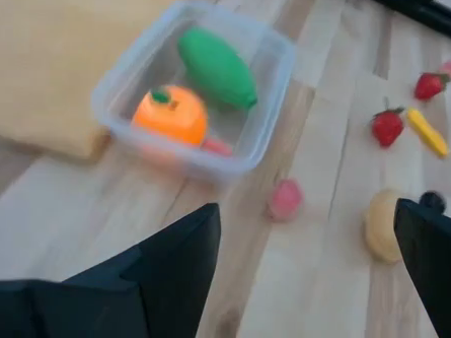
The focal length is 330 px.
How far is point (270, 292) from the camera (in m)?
0.23
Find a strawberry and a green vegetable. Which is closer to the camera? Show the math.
Strawberry: pixel (386, 121), depth ~ 34.4 cm
Green vegetable: pixel (219, 73), depth ~ 28.7 cm
Comparison: 28.7 < 34.4
Closer to the camera: green vegetable
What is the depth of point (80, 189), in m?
0.23
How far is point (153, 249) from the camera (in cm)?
7.2
